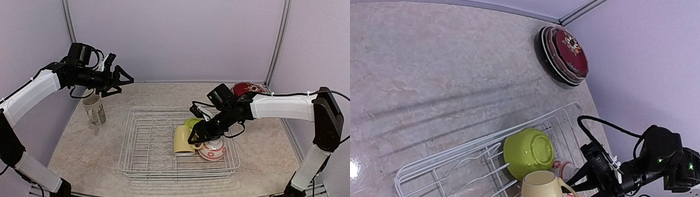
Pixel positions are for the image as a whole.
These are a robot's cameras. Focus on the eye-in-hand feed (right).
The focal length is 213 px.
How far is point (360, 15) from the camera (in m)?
0.277
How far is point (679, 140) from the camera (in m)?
0.290
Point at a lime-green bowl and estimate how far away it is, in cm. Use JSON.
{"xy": [529, 154], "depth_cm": 37.7}
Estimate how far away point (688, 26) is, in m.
0.521
